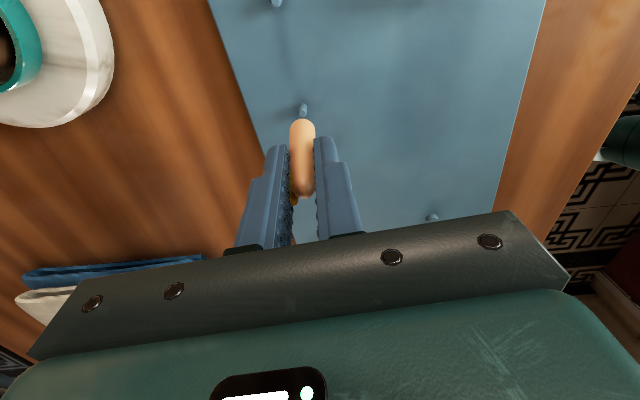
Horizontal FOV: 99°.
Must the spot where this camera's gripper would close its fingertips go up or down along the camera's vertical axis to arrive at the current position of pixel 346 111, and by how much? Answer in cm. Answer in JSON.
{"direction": "up", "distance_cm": 4.2}

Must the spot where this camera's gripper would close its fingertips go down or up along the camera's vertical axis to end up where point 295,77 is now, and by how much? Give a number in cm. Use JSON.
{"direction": "up", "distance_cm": 6.0}

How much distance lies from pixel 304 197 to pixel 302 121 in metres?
0.06

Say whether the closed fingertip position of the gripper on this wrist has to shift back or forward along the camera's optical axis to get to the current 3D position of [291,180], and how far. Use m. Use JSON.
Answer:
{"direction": "back", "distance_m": 0.024}

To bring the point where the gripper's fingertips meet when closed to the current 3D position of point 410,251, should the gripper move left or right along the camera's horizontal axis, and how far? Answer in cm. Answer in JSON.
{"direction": "right", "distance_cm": 2.9}

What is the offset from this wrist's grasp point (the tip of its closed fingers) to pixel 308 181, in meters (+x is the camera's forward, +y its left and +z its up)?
(-0.025, -0.004, -0.015)

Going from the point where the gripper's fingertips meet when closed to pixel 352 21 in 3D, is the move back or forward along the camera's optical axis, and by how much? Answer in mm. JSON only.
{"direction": "forward", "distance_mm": 19}

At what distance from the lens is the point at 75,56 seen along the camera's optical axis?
0.530 ft

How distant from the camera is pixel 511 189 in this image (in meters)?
0.27

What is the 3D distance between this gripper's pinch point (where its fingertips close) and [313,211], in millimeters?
118

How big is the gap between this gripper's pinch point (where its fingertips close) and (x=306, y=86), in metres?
0.07

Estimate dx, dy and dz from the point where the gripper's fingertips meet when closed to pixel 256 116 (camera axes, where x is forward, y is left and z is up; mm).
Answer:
(53, 38, 38)

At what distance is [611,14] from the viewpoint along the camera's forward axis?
182mm

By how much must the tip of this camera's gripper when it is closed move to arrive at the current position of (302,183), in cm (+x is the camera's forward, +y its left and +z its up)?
(-2.6, -0.1, -1.6)

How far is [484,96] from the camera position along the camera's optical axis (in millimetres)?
202

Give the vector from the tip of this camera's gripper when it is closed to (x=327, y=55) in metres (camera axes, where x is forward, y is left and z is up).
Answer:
(0.030, -0.014, 0.071)

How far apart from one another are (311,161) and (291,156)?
12mm

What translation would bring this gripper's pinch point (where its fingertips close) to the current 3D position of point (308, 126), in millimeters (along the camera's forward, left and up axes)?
(8, -2, 19)

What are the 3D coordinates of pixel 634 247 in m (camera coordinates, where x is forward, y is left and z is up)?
(1.526, -1.741, -0.263)
